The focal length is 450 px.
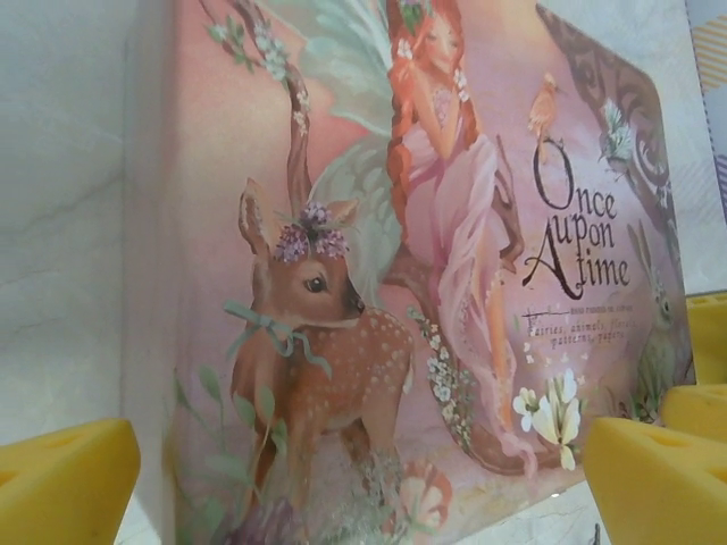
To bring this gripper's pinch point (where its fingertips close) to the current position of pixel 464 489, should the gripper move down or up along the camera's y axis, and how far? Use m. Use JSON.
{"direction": "down", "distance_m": 0.022}

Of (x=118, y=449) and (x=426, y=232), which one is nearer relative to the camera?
(x=118, y=449)

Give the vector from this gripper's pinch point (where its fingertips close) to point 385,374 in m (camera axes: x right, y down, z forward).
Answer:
(0.006, -0.011, 0.015)

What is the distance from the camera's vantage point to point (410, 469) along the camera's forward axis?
10.8 centimetres

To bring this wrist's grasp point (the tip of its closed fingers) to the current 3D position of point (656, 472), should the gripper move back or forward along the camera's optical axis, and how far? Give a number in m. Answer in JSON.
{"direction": "back", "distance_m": 0.020}

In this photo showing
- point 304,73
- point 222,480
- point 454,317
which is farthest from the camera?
point 454,317

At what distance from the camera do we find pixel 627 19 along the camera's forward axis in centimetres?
43.5

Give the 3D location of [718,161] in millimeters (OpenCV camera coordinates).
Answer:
(484, -150, 591)

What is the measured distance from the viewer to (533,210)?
0.15 m

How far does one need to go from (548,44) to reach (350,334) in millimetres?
145

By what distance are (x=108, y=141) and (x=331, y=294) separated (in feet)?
0.37

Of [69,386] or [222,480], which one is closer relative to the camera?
[222,480]

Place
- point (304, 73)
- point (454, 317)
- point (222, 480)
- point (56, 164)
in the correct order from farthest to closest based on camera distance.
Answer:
point (56, 164), point (454, 317), point (304, 73), point (222, 480)

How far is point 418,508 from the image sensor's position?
10.8 centimetres

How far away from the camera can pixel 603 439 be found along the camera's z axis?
0.285 feet

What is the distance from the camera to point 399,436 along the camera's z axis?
4.23 inches

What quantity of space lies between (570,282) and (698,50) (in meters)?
0.66

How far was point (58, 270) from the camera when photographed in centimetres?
14.4

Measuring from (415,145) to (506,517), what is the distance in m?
0.11

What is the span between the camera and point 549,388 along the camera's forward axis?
147 mm

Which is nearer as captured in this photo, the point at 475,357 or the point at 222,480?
the point at 222,480

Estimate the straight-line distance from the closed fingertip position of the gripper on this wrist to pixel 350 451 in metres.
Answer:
0.008

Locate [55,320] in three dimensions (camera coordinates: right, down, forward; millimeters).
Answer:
(-97, 15, 141)

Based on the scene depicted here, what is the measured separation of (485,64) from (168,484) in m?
0.15

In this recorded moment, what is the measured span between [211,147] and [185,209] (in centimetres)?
1.4

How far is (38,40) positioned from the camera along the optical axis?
0.485 ft

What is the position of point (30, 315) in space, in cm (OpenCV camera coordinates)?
(-10.2, 1.3, 13.8)
